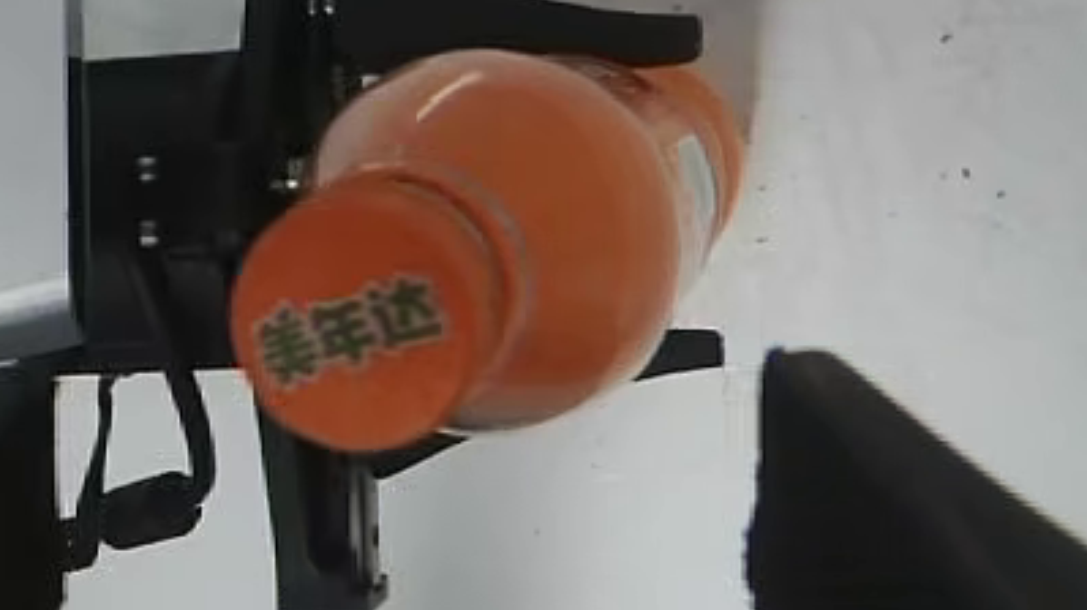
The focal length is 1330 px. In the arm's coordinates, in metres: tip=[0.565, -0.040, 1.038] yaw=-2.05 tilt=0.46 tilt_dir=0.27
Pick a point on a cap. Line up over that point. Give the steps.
Cap: at (374, 314)
Going straight down, the gripper lands at: (497, 378)
Error right in the picture ≈ -0.012 m
Error up in the picture ≈ 0.008 m
Picture right, in the arm's axes = (cos(yaw), sin(yaw)) = (cos(-2.05), sin(-2.05)) = (-0.461, -0.887)
Picture up, in the arm's axes = (-sin(yaw), cos(yaw)) = (0.887, -0.461)
Move = error right · picture right + error up · picture up = -0.012 · (-0.461, -0.887) + 0.008 · (0.887, -0.461) = (0.013, 0.007) m
New position = tip + move = (0.565, -0.040) + (0.013, 0.007) = (0.578, -0.033) m
Distance to move = √(0.013² + 0.007²) = 0.015 m
Lined up before the move (within 0.02 m)? 0.015 < 0.02, so yes
